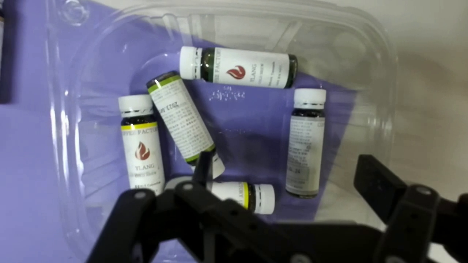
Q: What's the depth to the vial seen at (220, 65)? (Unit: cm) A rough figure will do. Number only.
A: 18
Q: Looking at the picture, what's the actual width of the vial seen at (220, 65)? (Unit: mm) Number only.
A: 24
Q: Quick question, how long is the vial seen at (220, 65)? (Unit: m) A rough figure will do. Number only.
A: 0.08
